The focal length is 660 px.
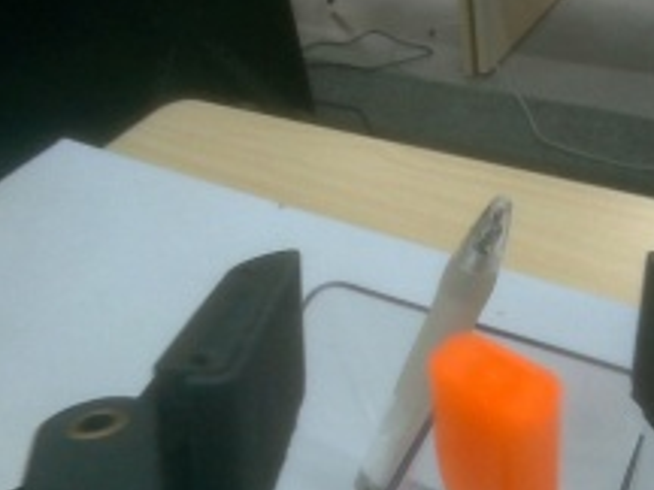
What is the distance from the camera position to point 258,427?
7.8 cm

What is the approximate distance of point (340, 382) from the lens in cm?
18.4

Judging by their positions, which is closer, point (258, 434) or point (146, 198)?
point (258, 434)

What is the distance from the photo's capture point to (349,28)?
84.59 inches

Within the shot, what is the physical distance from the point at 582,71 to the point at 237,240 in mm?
1586

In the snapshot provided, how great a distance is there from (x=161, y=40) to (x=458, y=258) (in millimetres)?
1302

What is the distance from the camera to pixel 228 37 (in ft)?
4.47

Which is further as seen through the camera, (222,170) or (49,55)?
(49,55)

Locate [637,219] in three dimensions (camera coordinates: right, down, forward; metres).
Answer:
(0.166, -0.014, 0.334)

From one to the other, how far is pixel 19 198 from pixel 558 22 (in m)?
1.83

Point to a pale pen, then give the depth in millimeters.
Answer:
[416, 376], 152 millimeters

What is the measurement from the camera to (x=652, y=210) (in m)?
0.34

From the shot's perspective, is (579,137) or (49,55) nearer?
(49,55)

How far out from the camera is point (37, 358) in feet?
1.07

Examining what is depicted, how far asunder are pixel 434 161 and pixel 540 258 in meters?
0.11

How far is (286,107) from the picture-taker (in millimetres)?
1497

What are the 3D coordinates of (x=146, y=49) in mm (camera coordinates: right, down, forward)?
(-323, -356, 1254)

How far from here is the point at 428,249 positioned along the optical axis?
322 mm

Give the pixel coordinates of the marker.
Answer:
(501, 473)
